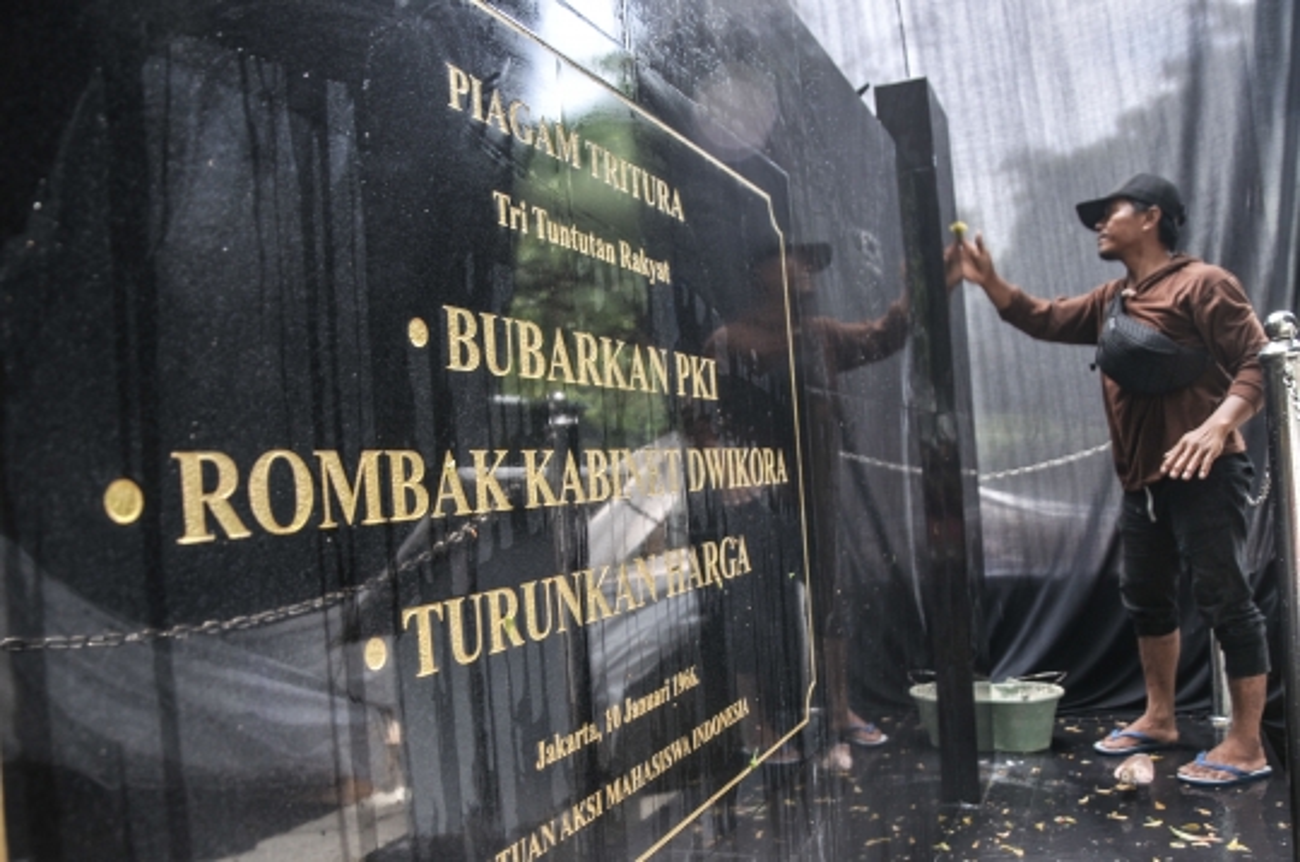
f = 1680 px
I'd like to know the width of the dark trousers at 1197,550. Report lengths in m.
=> 0.33
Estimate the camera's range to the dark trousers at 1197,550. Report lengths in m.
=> 4.35
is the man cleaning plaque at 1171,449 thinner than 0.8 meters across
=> yes
